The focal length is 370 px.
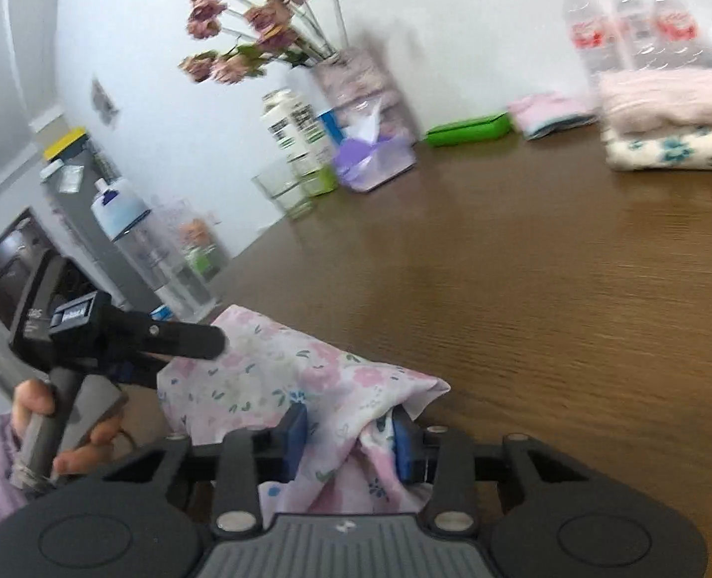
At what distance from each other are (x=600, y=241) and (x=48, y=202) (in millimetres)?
3251

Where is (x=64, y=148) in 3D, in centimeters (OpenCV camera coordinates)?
(-221.6, -115.9, 205.0)

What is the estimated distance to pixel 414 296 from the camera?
291 millimetres

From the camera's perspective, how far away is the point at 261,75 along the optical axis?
661 mm

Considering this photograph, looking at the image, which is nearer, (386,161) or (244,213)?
(386,161)

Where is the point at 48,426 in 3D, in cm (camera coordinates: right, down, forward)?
(-21.0, 8.7, 17.4)

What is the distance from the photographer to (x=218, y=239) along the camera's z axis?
6.182ft

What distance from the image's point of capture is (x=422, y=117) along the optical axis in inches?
28.69

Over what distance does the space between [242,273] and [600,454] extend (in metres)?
0.540

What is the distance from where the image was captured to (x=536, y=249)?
0.264 meters

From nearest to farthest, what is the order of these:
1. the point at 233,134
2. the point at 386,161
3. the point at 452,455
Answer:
the point at 452,455 < the point at 386,161 < the point at 233,134

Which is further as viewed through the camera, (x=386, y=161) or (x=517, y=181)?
(x=386, y=161)

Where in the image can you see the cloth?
(297, 370)

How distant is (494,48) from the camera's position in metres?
0.526

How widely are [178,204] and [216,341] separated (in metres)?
1.984

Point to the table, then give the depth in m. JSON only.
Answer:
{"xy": [546, 285], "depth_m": 0.227}

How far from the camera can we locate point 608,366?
0.156 m

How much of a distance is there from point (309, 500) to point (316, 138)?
68.7 centimetres

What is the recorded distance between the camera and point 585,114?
0.406 meters
